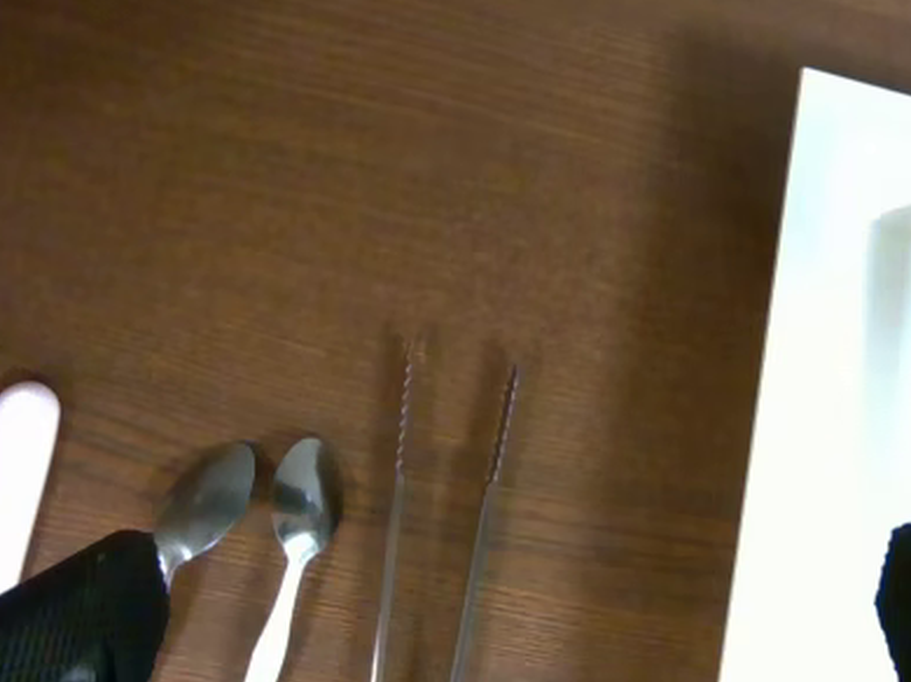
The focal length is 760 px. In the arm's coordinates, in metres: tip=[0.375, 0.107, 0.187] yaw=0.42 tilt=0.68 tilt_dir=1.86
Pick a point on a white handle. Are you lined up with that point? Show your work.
White handle: at (262, 671)
Going straight down, the gripper lands at: (468, 502)
Gap right in the image ≈ -0.071 m
Gap up in the image ≈ -0.058 m
Image right, in the arm's axes = (cos(yaw), sin(yaw)) = (cos(0.42), sin(0.42)) = (0.913, 0.408)
Image up, in the arm's axes = (-sin(yaw), cos(yaw)) = (-0.408, 0.913)
Move = gap right * image right + gap up * image up = -0.071 * (0.913, 0.408) + (-0.058) * (-0.408, 0.913) = (-0.041, -0.082) m
New position = tip + move = (0.375, 0.107) + (-0.041, -0.082) = (0.334, 0.025) m
Length of the move = sqrt((-0.041)^2 + (-0.082)^2) = 0.092 m
Lined up (within 0.02 m)? 0.092 >= 0.02, so no
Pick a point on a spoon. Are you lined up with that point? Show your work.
Spoon: at (206, 505)
Going straight down, the gripper lands at: (468, 502)
Gap right in the image ≈ -0.092 m
Gap up in the image ≈ 0.000 m
Image right, in the arm's axes = (cos(yaw), sin(yaw)) = (cos(0.42), sin(0.42)) = (0.913, 0.408)
Image up, in the arm's axes = (-sin(yaw), cos(yaw)) = (-0.408, 0.913)
Move = gap right * image right + gap up * image up = -0.092 * (0.913, 0.408) + 0.000 * (-0.408, 0.913) = (-0.084, -0.038) m
New position = tip + move = (0.375, 0.107) + (-0.084, -0.038) = (0.291, 0.069) m
Length of the move = sqrt((-0.084)^2 + (-0.038)^2) = 0.092 m
Lined up (within 0.02 m)? 0.092 >= 0.02, so no
